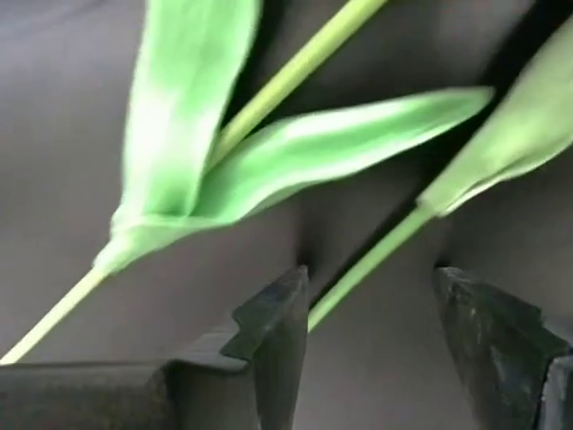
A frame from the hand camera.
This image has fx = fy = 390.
Q: If I put my fingers on the right side of the stem at pixel 421,215, from the camera's view, are they between the stem at pixel 421,215 and the green leaf at pixel 318,147? Format: JSON
A: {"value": "no"}
Q: Would shifting the stem at pixel 421,215 to the right, in the camera's view, reduce its clearance from the green leaf at pixel 318,147? Format: JSON
A: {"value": "no"}
